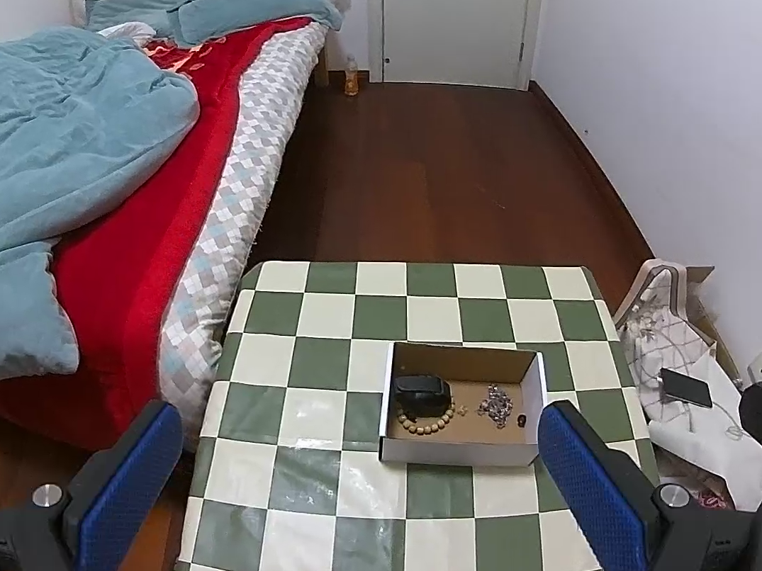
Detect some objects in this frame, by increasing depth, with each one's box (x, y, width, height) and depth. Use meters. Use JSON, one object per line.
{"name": "white cardboard box", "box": [379, 342, 169, 125], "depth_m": 0.468}
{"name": "silver chain", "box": [477, 385, 35, 44], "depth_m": 0.491}
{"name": "black smartphone", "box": [660, 368, 52, 40], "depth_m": 0.725}
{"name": "plastic bottle", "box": [344, 56, 15, 41], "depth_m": 2.146}

